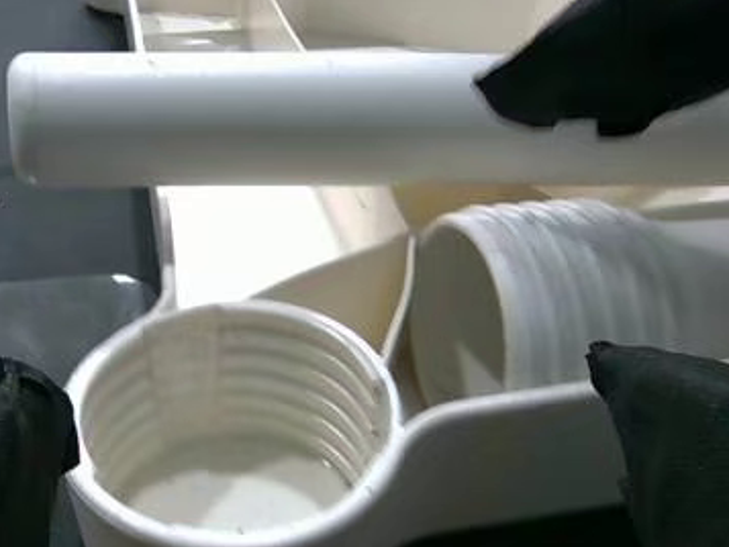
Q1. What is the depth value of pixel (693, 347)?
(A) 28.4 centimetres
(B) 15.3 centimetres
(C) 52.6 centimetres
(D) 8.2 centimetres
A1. (B)

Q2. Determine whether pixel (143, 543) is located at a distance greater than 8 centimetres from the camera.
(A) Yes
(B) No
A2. (A)

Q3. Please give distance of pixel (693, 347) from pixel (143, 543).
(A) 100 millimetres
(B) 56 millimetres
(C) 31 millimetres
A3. (A)

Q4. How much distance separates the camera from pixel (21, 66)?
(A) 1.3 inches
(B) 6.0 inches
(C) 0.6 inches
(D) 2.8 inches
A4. (B)

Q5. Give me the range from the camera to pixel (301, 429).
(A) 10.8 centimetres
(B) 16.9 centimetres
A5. (B)

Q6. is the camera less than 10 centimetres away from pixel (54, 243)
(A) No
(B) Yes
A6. (A)

